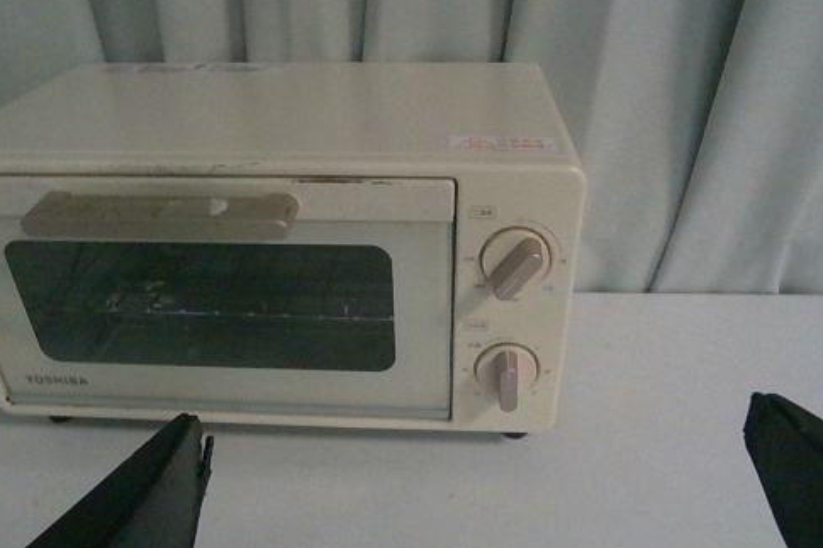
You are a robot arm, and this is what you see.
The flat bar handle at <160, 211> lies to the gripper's left.
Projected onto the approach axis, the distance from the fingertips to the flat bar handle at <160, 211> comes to 223mm.
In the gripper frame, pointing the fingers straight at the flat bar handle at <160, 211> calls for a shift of 122mm left and 72mm down.
